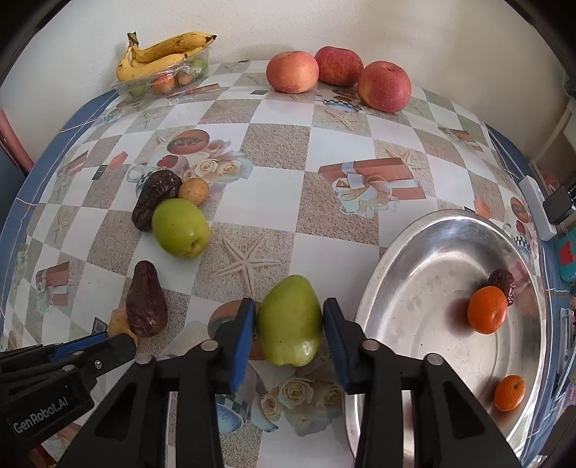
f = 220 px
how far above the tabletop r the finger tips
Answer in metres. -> 0.015 metres
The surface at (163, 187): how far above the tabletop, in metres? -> 0.026 metres
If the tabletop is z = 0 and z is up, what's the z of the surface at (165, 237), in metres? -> 0.028 metres
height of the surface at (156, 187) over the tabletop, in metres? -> 0.027 metres
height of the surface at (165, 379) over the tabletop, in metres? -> 0.073 metres
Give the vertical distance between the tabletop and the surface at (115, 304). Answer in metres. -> 0.000 metres
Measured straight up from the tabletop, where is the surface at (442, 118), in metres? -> 0.000 metres
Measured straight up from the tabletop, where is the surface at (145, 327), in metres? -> 0.027 metres
